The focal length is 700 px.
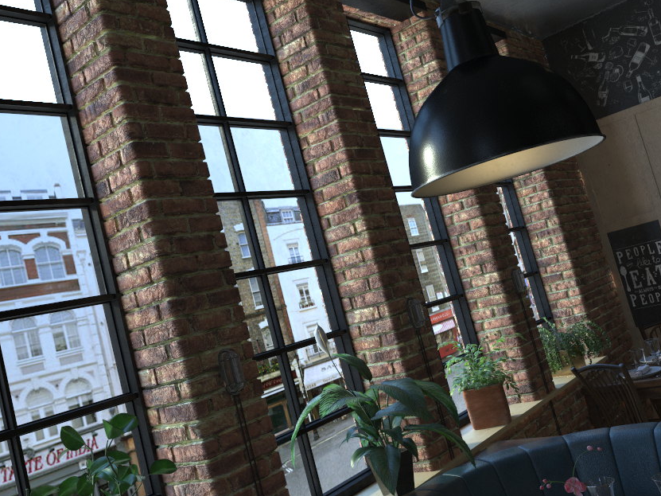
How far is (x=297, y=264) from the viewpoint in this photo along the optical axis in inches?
123

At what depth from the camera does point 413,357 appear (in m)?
3.21

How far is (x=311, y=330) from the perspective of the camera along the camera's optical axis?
10.3 feet

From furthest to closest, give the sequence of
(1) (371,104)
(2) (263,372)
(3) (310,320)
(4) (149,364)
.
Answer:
(1) (371,104) → (3) (310,320) → (2) (263,372) → (4) (149,364)

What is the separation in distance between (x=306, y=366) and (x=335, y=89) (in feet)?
4.20

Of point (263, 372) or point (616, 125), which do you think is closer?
point (263, 372)

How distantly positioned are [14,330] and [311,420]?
1.37 meters

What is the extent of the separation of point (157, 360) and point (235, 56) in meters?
1.59

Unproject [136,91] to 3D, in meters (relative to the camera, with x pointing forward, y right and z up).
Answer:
(2.31, -0.65, 0.52)

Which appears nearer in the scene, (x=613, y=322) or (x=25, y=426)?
(x=25, y=426)

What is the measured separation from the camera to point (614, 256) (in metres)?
5.71

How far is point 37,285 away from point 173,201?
51 cm

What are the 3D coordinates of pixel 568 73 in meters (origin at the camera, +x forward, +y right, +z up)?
(5.81, 1.91, 1.41)

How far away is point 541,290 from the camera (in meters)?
5.24

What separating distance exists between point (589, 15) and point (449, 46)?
167 inches

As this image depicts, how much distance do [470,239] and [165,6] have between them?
2.37 metres

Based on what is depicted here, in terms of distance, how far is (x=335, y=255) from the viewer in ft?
10.9

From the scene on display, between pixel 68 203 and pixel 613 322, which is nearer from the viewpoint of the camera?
pixel 68 203

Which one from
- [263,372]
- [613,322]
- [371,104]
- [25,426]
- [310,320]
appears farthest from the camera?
[613,322]

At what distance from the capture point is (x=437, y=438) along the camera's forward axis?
125 inches

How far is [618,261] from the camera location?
5698mm

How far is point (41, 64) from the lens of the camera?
238 centimetres

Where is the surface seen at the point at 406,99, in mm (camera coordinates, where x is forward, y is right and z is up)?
(4372, 466, 919)
